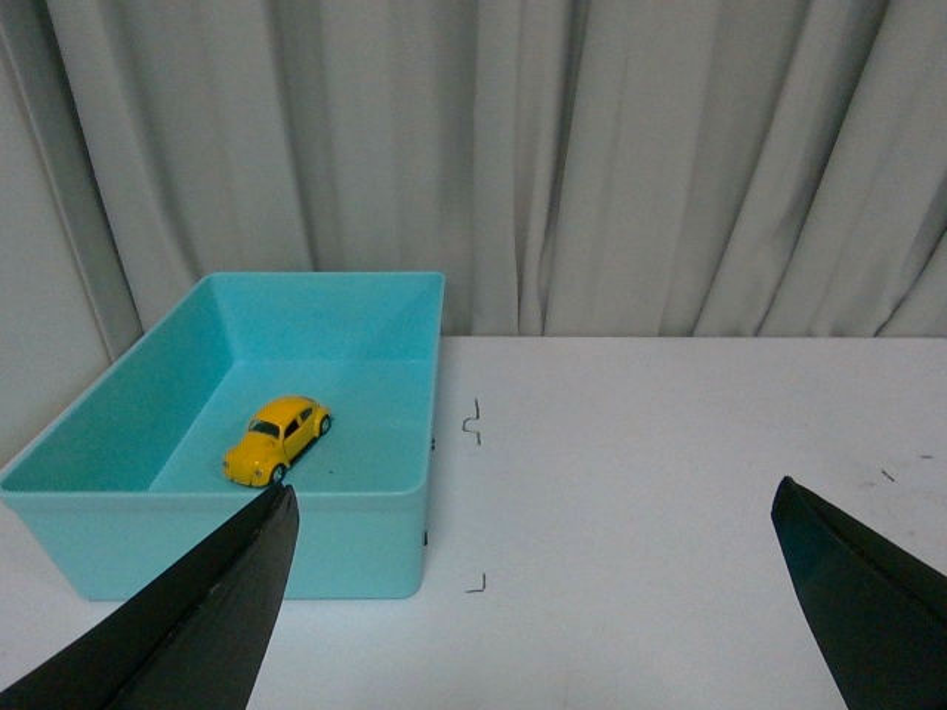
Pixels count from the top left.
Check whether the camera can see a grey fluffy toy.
No.

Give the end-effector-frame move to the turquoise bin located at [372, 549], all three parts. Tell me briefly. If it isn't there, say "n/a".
Looks like 6.9 cm to the left, 20.5 cm down and 17.4 cm forward.

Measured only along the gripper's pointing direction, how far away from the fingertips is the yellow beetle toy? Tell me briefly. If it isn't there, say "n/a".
I'd say 28.5 cm.

